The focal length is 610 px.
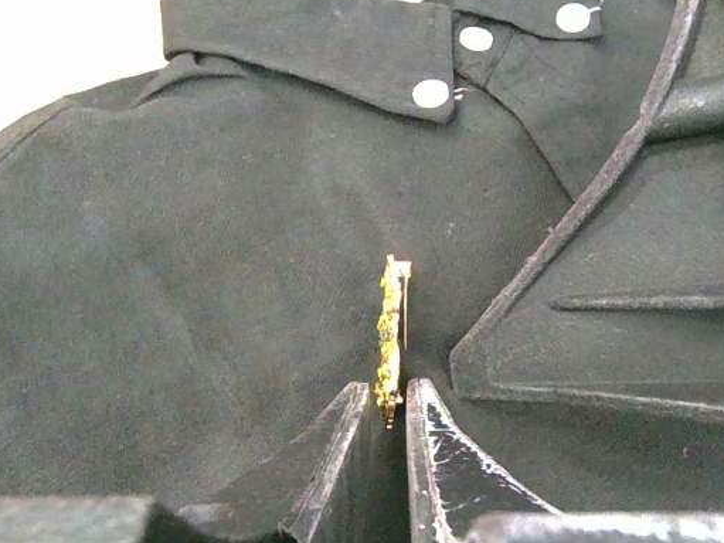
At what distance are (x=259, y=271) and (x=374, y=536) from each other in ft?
0.253

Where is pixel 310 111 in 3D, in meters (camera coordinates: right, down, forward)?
(-0.016, -0.051, 0.197)

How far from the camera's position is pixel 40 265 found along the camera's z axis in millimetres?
167

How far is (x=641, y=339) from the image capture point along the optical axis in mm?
127

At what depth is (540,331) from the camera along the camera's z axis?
0.139 m

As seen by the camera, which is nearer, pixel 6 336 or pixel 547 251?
pixel 547 251

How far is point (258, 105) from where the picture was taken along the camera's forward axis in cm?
19.6

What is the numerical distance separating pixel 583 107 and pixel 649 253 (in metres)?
0.085

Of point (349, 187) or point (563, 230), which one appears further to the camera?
point (349, 187)

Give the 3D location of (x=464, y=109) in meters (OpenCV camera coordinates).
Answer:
(0.033, -0.052, 0.197)

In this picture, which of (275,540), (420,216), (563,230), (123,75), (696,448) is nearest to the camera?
(275,540)

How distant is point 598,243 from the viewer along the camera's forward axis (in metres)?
0.129

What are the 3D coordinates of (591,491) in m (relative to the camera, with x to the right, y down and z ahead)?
(0.058, 0.055, 0.146)

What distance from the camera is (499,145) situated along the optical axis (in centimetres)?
18.9

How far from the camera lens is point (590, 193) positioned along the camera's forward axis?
0.124 m

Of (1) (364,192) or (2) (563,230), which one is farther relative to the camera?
(1) (364,192)

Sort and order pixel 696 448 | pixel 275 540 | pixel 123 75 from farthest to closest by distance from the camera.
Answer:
pixel 123 75 > pixel 696 448 > pixel 275 540

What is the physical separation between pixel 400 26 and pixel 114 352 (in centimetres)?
13.9

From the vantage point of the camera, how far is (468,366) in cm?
15.1

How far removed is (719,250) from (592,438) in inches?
2.40

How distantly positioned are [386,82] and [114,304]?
10.6 cm

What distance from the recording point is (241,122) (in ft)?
0.628

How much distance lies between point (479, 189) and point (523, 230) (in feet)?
0.061
